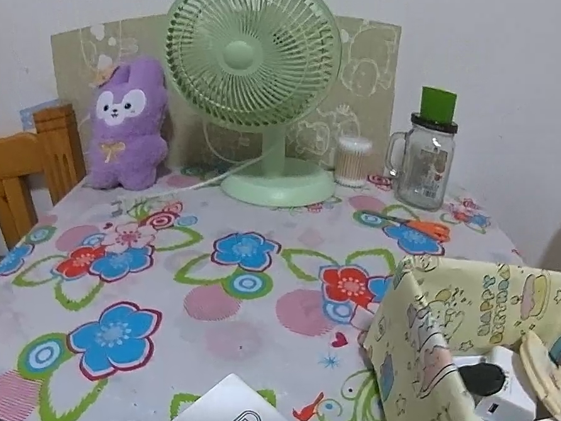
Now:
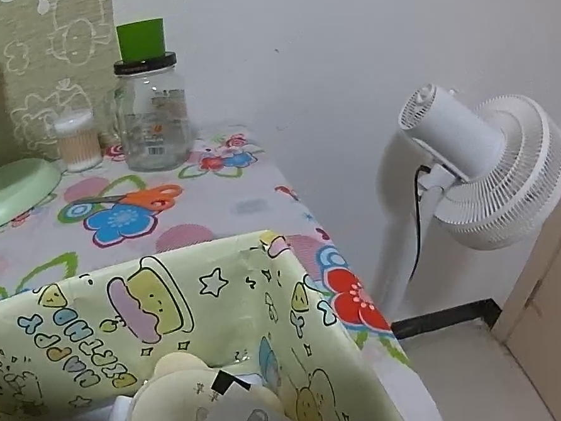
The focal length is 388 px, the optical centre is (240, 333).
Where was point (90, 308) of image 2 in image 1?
[514, 285]
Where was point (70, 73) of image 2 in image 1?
[351, 101]
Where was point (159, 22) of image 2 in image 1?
[453, 97]
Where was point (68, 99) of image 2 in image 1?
[343, 122]
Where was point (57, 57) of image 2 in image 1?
[344, 84]
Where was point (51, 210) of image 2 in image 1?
[343, 210]
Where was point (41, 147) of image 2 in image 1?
[306, 153]
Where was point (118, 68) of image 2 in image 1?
[415, 118]
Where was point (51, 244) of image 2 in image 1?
[360, 237]
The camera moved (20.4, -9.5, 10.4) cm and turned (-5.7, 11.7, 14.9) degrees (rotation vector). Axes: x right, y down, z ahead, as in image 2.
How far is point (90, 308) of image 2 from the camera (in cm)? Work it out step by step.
In image 1: (514, 285)
Lens distortion: too large to triangulate
Depth by eye: about 16.3 cm
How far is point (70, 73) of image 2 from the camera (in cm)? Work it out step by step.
In image 1: (351, 101)
Lens distortion: too large to triangulate
Depth by eye: about 41.8 cm
